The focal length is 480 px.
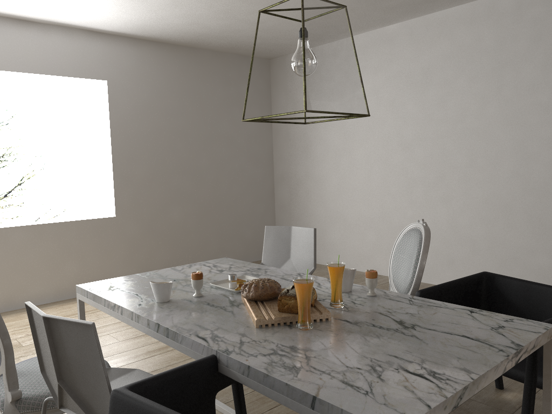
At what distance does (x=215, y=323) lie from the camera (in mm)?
1640

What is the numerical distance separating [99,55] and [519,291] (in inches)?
154

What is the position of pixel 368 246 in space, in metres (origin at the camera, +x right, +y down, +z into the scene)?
(0.93, 0.40, 4.82)

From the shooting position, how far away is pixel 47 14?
3.81m

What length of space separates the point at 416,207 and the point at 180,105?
2.56 m

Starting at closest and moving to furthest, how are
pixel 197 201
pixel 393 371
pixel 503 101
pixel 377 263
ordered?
pixel 393 371, pixel 503 101, pixel 377 263, pixel 197 201

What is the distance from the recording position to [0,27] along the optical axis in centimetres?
381

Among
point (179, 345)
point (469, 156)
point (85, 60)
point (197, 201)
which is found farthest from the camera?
point (197, 201)

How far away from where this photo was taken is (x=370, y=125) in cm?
468

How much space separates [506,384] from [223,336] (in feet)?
5.34

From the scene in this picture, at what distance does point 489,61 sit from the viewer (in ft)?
12.4

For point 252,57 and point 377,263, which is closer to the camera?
point 252,57

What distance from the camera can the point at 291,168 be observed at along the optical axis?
18.3 ft

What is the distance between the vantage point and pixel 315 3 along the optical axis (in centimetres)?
147

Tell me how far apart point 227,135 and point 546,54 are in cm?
313

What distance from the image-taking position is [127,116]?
14.9ft

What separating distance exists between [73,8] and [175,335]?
10.3 feet

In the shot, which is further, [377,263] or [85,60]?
[377,263]

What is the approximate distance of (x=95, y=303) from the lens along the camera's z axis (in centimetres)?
209

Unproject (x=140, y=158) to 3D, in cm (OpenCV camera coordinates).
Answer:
(-131, -47, 465)

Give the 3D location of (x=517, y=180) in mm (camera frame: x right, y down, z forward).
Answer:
(1868, -206, 3694)

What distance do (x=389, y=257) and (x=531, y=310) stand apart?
8.71 ft

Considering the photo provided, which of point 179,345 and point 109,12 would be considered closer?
point 179,345
